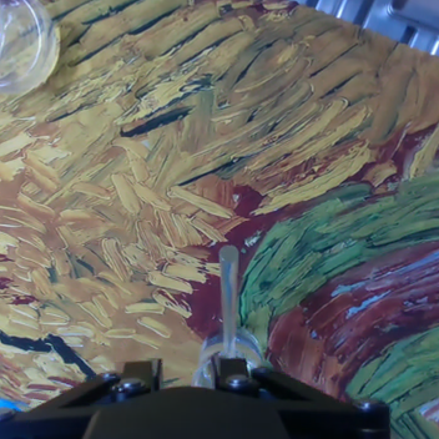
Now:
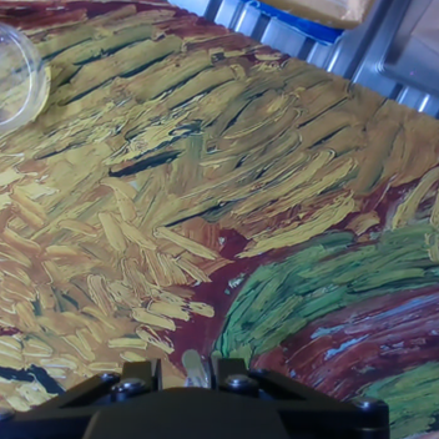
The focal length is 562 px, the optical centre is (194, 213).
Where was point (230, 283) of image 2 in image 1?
[246, 242]
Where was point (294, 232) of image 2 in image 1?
[310, 186]
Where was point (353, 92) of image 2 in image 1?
[364, 38]
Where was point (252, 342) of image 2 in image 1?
[271, 302]
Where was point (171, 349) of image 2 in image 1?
[189, 313]
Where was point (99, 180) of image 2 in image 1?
[111, 140]
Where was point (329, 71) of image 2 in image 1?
[339, 17]
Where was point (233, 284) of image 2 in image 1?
[250, 243]
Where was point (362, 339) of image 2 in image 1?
[384, 296]
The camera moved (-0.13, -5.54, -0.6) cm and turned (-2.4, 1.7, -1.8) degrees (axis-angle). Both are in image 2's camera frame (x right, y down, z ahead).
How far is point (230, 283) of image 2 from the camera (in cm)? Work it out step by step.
Same point in image 1: (246, 242)
Lens distortion: small
Without the rotation = (246, 242) rotated by (2.4, -1.7, 1.8) degrees = (229, 220)
Disparity in y = 220 - 283 = -63 px
Pixels from centre = 220 - 213 = 7 px
Depth = (focal length * move down - pixels from centre * move ahead) / disparity = (562 * (-5.54) - 7 * (-0.6)) / (-63) = (-3113.48 - (-4.2)) / (-63) = -3109.28 / (-63) = 49.4 cm
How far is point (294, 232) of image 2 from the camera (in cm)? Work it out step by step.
Same point in image 1: (310, 186)
Lens distortion: small
Without the rotation = (310, 186) rotated by (2.4, -1.7, 1.8) degrees = (294, 166)
Disparity in y = 166 - 232 = -66 px
Pixels from centre = 166 - 213 = -47 px
Depth = (focal length * move down - pixels from centre * move ahead) / disparity = (562 * (-5.54) - (-47) * (-0.6)) / (-66) = (-3113.48 - 28.2) / (-66) = -3141.68 / (-66) = 47.6 cm
